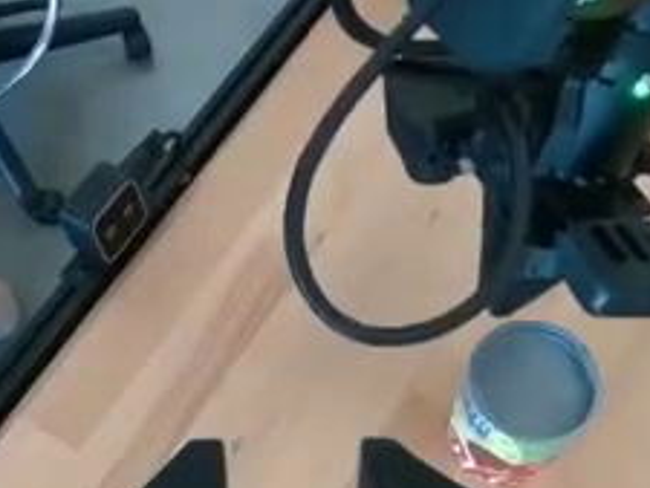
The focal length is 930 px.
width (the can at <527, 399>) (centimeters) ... 5.5
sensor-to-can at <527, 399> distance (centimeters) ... 43.1
